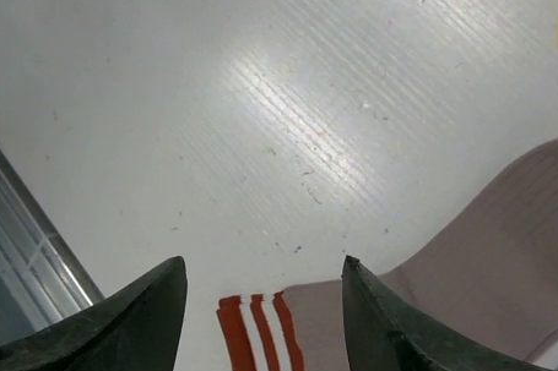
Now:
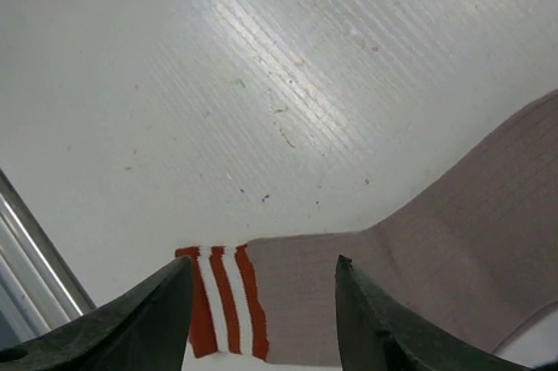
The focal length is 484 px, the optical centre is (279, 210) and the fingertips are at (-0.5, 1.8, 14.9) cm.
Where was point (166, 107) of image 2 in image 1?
[207, 174]
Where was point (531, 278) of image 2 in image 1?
[537, 307]
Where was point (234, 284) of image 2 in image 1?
[274, 328]
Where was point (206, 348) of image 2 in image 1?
out of view
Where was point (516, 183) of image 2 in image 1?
[514, 225]
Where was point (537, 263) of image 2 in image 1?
[541, 294]
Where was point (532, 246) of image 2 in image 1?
[534, 279]
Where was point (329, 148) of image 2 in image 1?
[351, 203]
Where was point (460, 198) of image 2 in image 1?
[468, 241]
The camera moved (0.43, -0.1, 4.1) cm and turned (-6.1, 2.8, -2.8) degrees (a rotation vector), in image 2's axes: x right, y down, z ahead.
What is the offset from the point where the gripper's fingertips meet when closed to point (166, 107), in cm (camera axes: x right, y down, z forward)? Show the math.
Same point in image 1: (207, 174)
Lens distortion: small
Corrected for the turn = (207, 174) rotated by (6.1, -2.8, 2.8) degrees = (185, 117)
Parallax in x = 185 - 166 = 19 px
Pixels from centre = 185 - 279 = -94 px
Depth = (focal length × move right - pixels from centre × move ahead) / parallax = (484 × 0.43 - (-94) × 4.1) / 19 = (208.12 - (-385.4)) / 19 = 593.52 / 19 = 31.2 cm
Right of the camera = (x - centre x) × depth / focal length = (166 - 279) × 31.2 / 484 = -7.3 cm
Down from the camera = (y - centre y) × depth / focal length = (107 - 210) × 31.2 / 484 = -6.6 cm
From the fingertips = (right, down, depth) - fingertips = (-7.3, -6.6, 31.2) - (-0.5, 1.8, 14.9) = (-6.8, -8.4, 16.3) cm
Between the fingers? no
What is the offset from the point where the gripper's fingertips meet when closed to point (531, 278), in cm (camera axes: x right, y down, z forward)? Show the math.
Same point in image 1: (537, 307)
Lens distortion: small
Corrected for the turn = (537, 307) rotated by (6.1, -2.8, 2.8) degrees = (500, 264)
Parallax in x = 500 - 531 = -31 px
Pixels from centre = 500 - 279 = 221 px
Depth = (focal length × move right - pixels from centre × move ahead) / parallax = (484 × 0.43 - 221 × 4.1) / (-31) = (208.12 - 906.1) / (-31) = -697.98 / (-31) = 22.5 cm
Right of the camera = (x - centre x) × depth / focal length = (531 - 279) × 22.5 / 484 = 11.7 cm
Down from the camera = (y - centre y) × depth / focal length = (278 - 210) × 22.5 / 484 = 3.2 cm
From the fingertips = (right, down, depth) - fingertips = (11.7, 3.2, 22.5) - (-0.5, 1.8, 14.9) = (12.2, 1.4, 7.6) cm
Between the fingers? no
